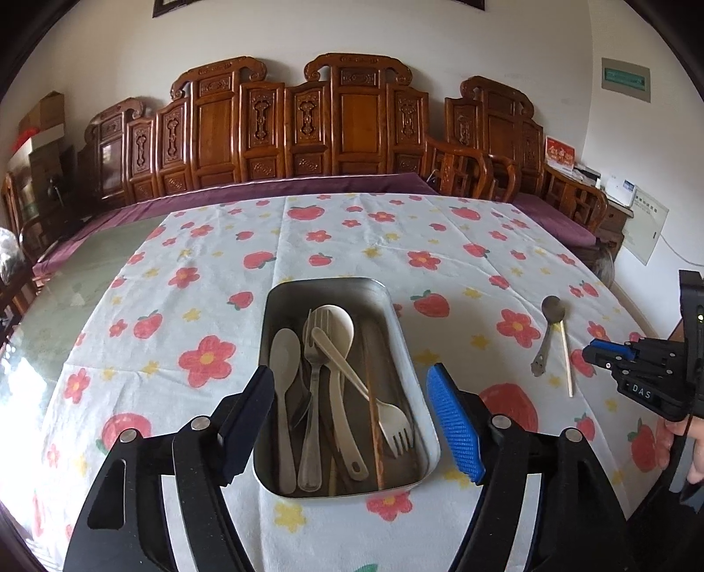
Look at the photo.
Euclidean distance the tray at (394, 326) to pixel (219, 467): 0.204 metres
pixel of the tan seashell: no tan seashell visible
camera proximity pixel (282, 100) vs pixel (516, 176): pixel (516, 176)
